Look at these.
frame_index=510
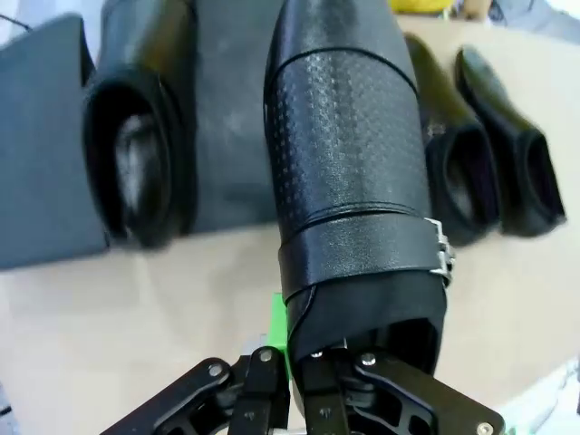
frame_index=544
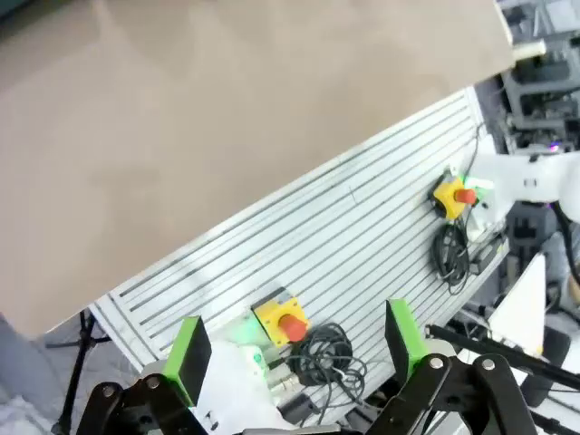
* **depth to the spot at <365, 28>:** 460mm
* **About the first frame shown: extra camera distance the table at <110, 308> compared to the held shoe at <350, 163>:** 223mm
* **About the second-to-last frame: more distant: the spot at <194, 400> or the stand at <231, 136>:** The stand at <231, 136>
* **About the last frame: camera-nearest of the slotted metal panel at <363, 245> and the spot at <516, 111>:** The slotted metal panel at <363, 245>
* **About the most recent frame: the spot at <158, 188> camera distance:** 367mm
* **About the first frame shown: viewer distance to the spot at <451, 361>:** 374mm
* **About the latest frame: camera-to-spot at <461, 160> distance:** 798mm
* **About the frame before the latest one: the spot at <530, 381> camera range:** 386mm
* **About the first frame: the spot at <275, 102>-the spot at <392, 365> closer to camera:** The spot at <392, 365>
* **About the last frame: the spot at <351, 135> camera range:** 474mm
